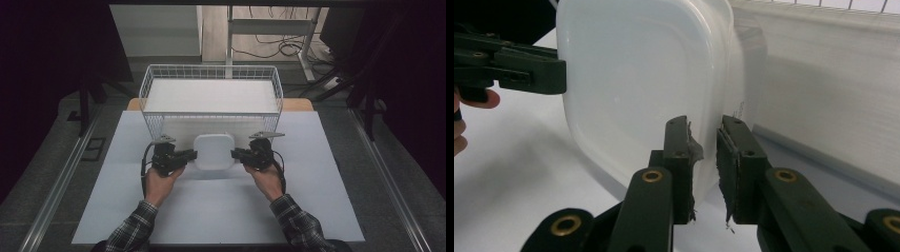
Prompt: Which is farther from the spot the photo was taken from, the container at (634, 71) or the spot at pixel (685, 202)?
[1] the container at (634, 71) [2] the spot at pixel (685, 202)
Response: [1]

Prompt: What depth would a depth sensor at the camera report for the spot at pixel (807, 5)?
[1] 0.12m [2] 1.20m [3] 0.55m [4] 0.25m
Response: [4]

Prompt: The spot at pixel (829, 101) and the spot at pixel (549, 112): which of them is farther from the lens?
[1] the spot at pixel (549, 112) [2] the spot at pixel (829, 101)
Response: [1]

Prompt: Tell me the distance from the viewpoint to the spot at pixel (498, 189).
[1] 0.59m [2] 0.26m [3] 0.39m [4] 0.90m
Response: [2]

